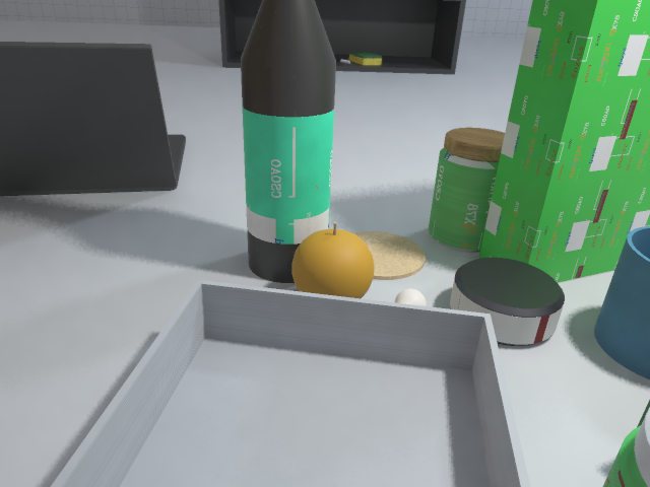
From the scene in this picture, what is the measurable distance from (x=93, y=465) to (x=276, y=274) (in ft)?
0.772

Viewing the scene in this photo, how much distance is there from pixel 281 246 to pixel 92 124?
264mm

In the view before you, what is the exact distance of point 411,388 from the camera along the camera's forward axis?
1.113 ft

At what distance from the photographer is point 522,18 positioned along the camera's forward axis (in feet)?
8.363

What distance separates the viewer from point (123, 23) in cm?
246.4

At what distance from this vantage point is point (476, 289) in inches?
15.41

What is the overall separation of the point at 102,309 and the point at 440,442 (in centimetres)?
28.0

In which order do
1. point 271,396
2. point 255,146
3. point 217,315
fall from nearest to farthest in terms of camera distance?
point 271,396
point 217,315
point 255,146

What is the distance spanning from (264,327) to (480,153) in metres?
0.259

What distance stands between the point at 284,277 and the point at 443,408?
186 mm

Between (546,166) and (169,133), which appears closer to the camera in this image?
(546,166)

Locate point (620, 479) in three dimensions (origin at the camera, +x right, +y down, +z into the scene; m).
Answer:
(0.103, 0.083, 0.176)

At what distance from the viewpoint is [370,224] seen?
22.37 inches

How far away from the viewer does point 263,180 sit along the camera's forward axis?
412 mm

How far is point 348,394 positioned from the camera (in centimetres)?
33.2

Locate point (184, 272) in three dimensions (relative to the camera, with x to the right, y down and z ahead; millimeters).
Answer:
(-130, 27, 464)

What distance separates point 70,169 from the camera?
0.582 metres

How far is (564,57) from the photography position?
14.86 inches

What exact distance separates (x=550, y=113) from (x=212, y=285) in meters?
0.292

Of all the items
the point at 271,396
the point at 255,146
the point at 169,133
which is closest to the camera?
the point at 271,396

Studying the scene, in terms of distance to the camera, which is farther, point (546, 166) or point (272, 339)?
point (546, 166)

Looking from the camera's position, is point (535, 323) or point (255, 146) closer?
point (535, 323)

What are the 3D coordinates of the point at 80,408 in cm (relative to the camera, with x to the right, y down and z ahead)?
(-15.4, 10.4, 31.7)
